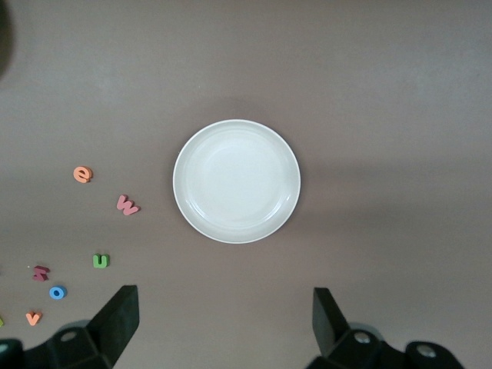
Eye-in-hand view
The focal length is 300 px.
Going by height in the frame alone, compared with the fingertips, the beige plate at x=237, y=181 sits higher.
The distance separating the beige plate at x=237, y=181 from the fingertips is 326 millimetres.
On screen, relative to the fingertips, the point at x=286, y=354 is lower.
